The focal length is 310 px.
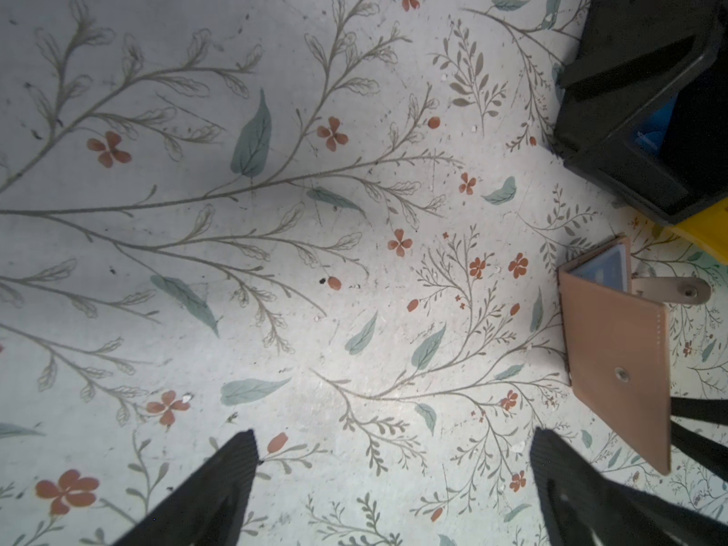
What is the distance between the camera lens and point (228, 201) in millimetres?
140

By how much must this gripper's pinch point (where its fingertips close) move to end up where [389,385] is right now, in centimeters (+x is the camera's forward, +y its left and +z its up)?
(8.7, -0.7, -1.2)

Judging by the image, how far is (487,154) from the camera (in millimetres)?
178

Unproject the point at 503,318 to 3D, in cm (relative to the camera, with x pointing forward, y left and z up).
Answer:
(20.3, -9.7, -3.0)

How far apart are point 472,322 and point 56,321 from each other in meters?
0.20

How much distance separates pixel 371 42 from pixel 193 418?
186 millimetres

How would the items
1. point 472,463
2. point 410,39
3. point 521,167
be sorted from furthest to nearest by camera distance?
point 472,463, point 521,167, point 410,39

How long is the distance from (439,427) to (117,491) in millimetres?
168

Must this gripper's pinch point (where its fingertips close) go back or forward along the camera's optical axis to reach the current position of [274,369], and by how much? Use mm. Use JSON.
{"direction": "forward", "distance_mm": 64}

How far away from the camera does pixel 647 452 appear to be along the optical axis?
0.17 metres

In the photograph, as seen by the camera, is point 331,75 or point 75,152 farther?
point 331,75

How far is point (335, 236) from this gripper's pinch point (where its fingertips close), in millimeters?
95

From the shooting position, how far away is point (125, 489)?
14.6 cm

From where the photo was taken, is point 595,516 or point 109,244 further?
point 109,244

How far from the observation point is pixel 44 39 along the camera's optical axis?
0.12 meters

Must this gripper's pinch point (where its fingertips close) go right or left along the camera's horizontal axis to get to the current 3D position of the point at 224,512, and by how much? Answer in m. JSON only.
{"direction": "left", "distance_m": 0.046}

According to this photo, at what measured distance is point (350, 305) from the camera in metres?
0.17

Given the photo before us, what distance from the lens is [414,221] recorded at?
0.559 feet

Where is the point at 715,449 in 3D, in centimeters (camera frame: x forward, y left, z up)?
(15.1, -19.5, -9.1)

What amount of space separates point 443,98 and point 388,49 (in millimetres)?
37

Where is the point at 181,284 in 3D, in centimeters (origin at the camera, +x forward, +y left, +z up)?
(14.0, 7.7, -0.4)

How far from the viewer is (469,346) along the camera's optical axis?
198 millimetres

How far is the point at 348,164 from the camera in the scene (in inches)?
6.03

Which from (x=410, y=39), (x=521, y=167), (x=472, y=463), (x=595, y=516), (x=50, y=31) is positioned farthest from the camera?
(x=472, y=463)

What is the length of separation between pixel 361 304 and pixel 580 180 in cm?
18.0

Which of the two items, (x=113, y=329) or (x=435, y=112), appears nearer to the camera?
(x=113, y=329)

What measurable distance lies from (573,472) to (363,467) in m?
0.14
